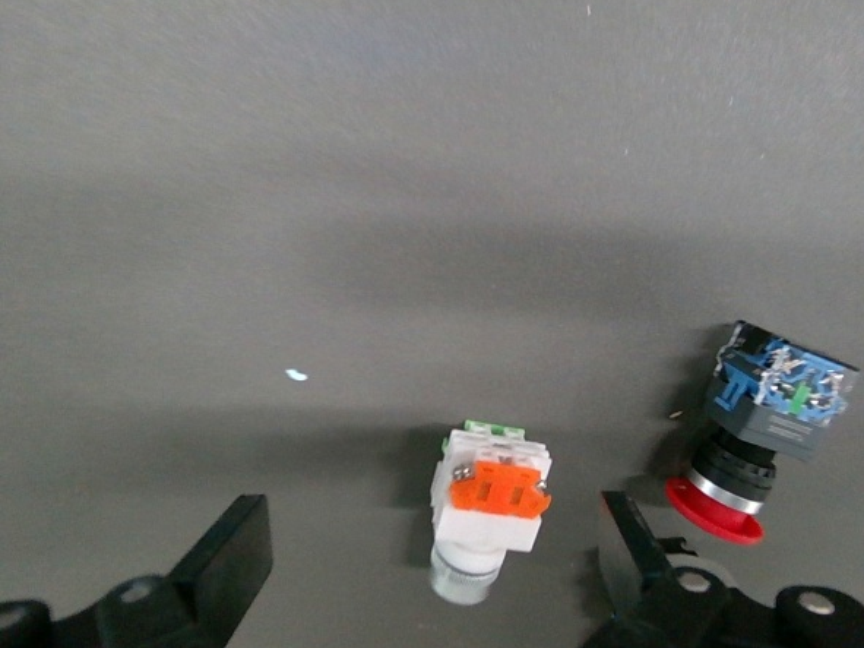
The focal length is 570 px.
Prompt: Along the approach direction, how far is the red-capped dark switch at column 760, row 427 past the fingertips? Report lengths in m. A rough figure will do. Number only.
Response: 0.04

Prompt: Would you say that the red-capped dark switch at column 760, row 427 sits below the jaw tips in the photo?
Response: no

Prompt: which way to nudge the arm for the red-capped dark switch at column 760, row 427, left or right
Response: right

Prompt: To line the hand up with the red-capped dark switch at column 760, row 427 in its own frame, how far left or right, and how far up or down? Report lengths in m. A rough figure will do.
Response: right: 0.11, up: 0.02

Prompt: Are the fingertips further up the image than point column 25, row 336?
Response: no

